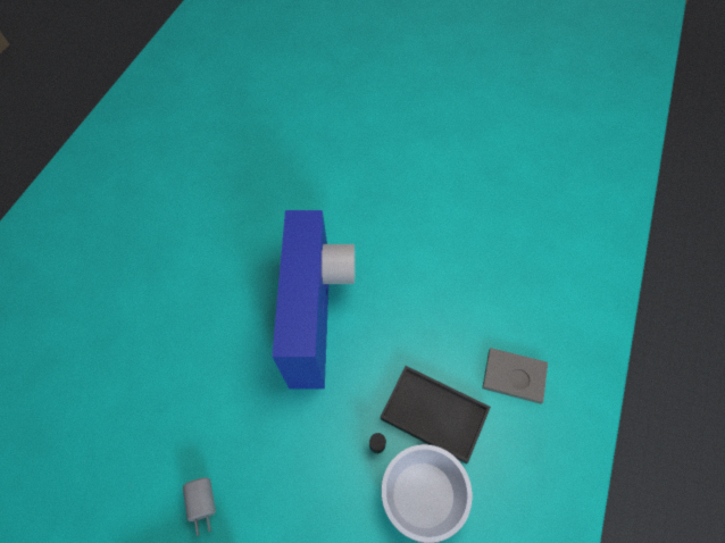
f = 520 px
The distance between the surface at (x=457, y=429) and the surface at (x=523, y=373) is 10.8 centimeters.
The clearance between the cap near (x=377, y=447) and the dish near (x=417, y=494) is 1.7 centimeters.
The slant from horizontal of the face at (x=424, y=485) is 0 degrees.
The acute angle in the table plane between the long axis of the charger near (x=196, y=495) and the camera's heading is 16 degrees.
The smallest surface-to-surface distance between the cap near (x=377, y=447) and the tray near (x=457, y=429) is 1.8 centimeters.
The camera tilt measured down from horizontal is 62 degrees.
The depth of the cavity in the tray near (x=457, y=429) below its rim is 1.1 centimeters.
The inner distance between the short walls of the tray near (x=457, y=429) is 10.4 centimeters.
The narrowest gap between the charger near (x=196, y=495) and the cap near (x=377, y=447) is 18.0 centimeters.
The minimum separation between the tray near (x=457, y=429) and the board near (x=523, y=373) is 2.0 centimeters.
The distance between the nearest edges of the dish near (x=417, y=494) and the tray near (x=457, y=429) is 0.8 centimeters.
